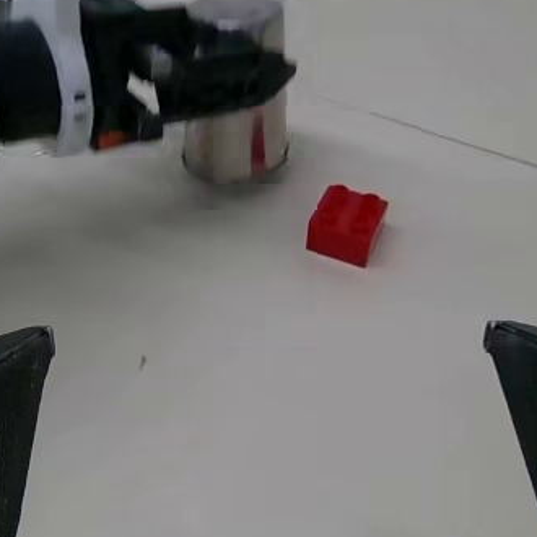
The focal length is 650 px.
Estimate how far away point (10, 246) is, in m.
0.31
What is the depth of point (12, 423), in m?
0.08
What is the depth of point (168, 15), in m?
0.27
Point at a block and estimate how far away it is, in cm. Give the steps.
Position in the image: (347, 222)
Opposite edges: (334, 259), (356, 191)
Apparent span = √((356 − 334)² + (259 − 191)²) = 71 px
Physical span ≈ 3.6 cm
Depth = focal length × physical span ÷ apparent span = 650 × 3.6 ÷ 71 = 33.0 cm
